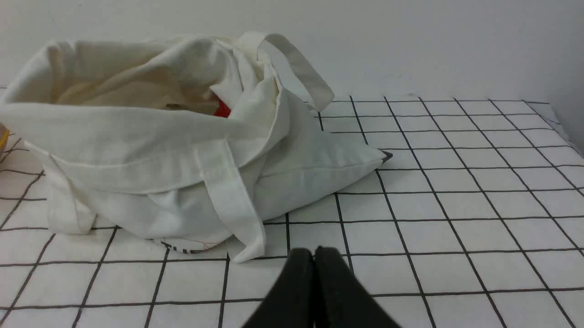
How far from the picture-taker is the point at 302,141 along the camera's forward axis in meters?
0.360

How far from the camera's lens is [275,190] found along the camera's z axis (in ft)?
1.120

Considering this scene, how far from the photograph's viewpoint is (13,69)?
536 millimetres

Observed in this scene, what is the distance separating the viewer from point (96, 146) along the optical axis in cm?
27.0

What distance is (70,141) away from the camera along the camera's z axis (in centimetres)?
26.6

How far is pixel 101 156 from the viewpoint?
27.5 centimetres

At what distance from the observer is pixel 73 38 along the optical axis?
52.1 centimetres

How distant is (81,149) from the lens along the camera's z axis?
27.0 centimetres
